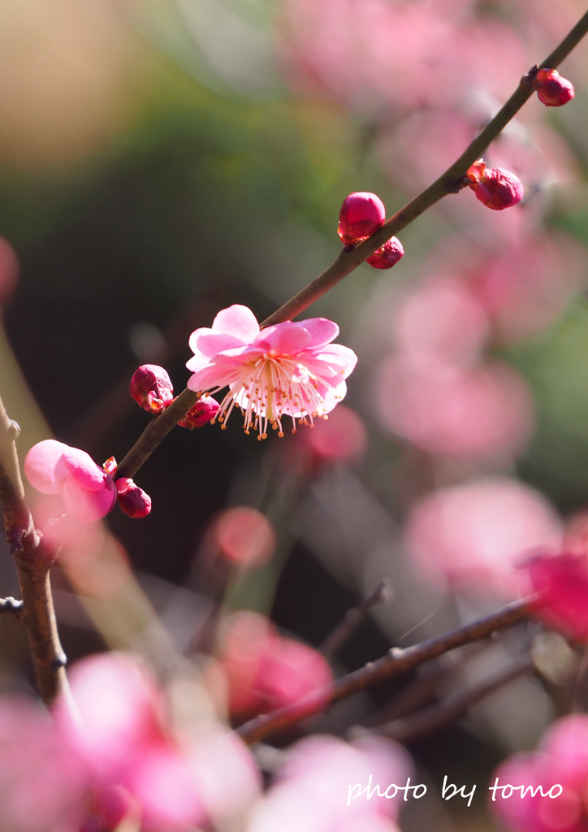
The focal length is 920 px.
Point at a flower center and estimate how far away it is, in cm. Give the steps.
Pixel: (274, 393)
Endpoints: (213, 391), (332, 388)
Size in pixels = sqrt((332 - 213)^2 + (391 - 388)^2) = 119 px
Actual size: about 2.0 cm
Depth = focal length * actual size / size in pixels = 920 * 2.0 / 119 = 15.5 cm
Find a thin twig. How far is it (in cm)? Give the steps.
Pixel: (384, 669)
Endpoints: (239, 734), (533, 602)
Size in pixels = sqrt((533 - 239)^2 + (734 - 602)^2) = 322 px
Actual size: about 5.1 cm
Depth = focal length * actual size / size in pixels = 920 * 5.1 / 322 = 14.6 cm
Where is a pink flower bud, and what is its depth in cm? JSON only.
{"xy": [495, 186], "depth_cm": 12.1}
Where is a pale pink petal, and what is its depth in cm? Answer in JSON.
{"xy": [283, 339], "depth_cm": 12.1}
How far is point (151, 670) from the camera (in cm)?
20.2
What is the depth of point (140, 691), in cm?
19.7
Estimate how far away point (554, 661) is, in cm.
19.8
